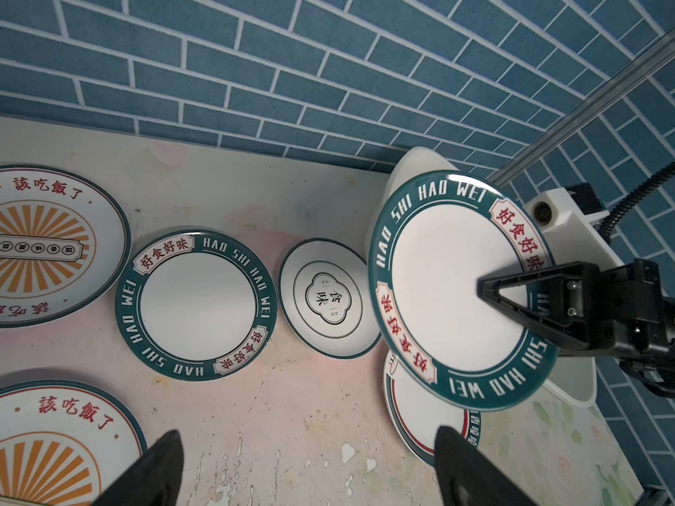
In this photo, does the surface at <63, 321> lie less than 20cm from the point the shot was taken from? Yes or no? -> no
what is distance of the surface at <357, 350> to the camera -> 41cm
Give me the direct distance from the surface at <58, 298> to the surface at <357, 350>. -> 36cm
